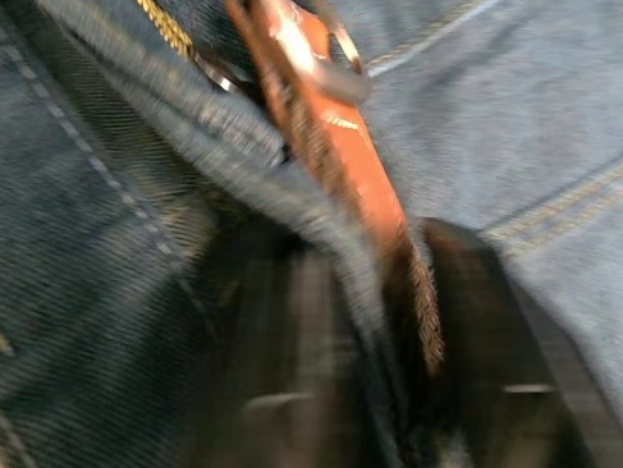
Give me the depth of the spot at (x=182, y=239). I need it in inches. It's about 4.0 inches away.
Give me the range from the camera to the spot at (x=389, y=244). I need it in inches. Estimated at 3.4 inches.
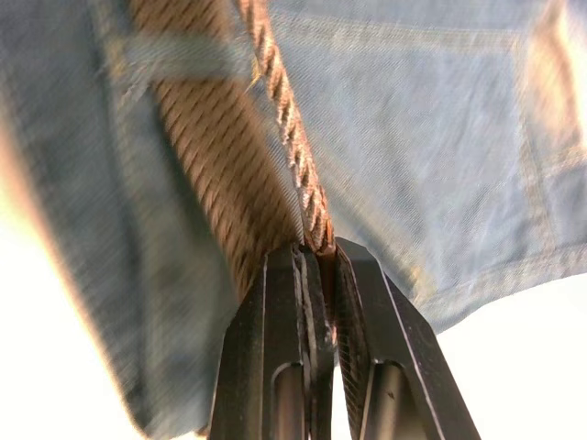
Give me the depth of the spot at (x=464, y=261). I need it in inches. It's about 8.6 inches away.
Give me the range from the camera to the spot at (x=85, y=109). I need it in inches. Estimated at 4.3 inches.
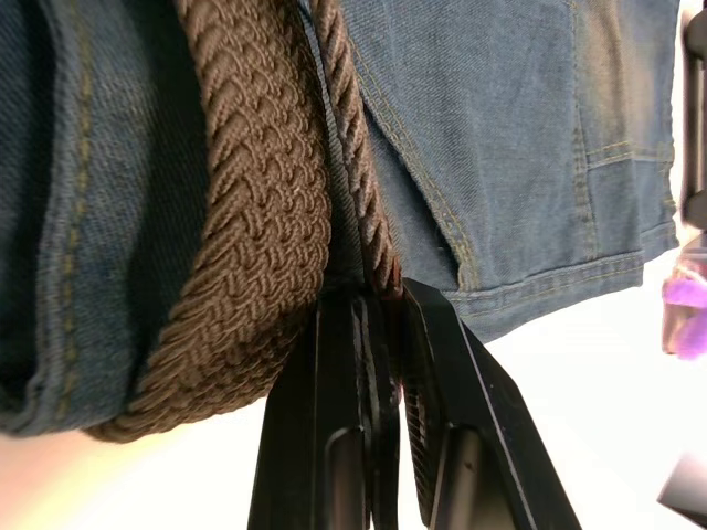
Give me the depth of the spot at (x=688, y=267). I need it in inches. It's about 15.5 inches away.
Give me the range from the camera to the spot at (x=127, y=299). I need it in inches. Estimated at 3.0 inches.
